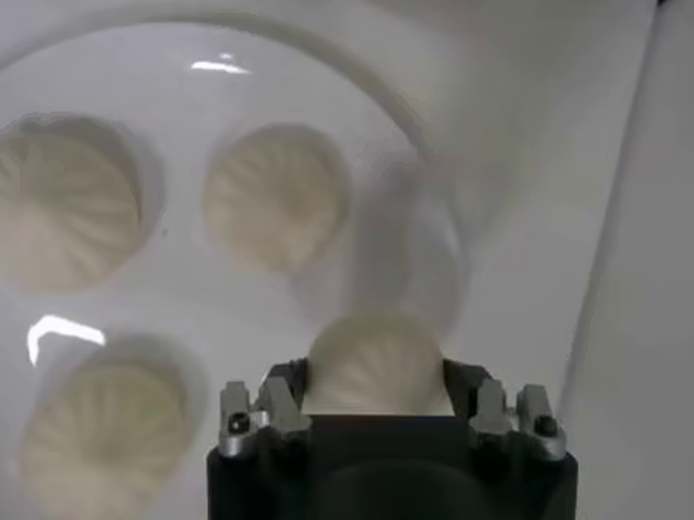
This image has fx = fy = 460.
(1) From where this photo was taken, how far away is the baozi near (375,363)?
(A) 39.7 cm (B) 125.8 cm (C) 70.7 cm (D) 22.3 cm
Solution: (D)
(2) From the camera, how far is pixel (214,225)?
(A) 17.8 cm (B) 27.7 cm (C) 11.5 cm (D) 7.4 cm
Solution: (B)
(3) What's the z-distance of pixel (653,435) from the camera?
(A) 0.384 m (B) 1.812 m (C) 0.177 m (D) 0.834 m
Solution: (A)
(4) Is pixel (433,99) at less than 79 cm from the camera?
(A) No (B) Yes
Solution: (B)
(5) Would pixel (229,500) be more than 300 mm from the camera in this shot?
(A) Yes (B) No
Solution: (B)
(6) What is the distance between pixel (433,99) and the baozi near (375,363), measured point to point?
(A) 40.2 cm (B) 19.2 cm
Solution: (B)
